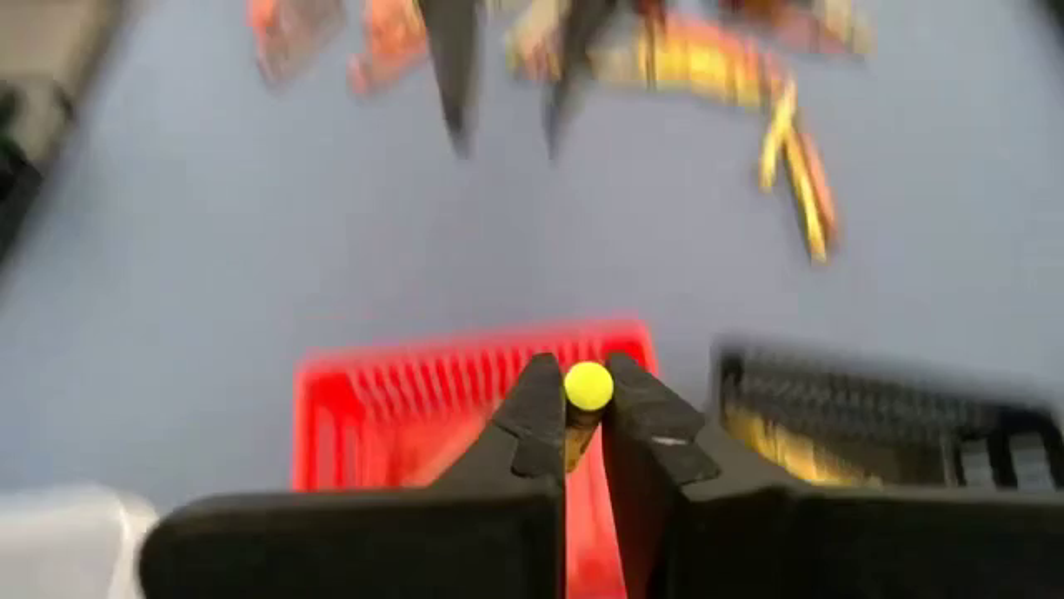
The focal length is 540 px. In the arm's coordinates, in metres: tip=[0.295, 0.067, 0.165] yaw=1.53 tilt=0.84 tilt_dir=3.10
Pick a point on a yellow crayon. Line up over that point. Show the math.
Yellow crayon: at (586, 386)
Going straight down, the gripper lands at: (547, 499)
Offset right in the picture: about -0.001 m
Offset up in the picture: about -0.005 m (measured in the arm's xy plane; from this camera angle, the point appears above the landing spot)
Picture right, in the arm's axes = (cos(yaw), sin(yaw)) = (cos(1.53), sin(1.53)) = (0.041, 0.999)
Picture up, in the arm's axes = (-sin(yaw), cos(yaw)) = (-0.999, 0.041)
Move = offset right * picture right + offset up * picture up = -0.001 * (0.041, 0.999) + (-0.005) * (-0.999, 0.041) = (0.005, -0.001) m
Goal = tip + move = (0.295, 0.067) + (0.005, -0.001) = (0.300, 0.066) m
Distance to move = sqrt(0.005^2 + (-0.001)^2) = 0.005 m
Lined up before moving (within 0.02 m)? 0.005 < 0.02, so yes
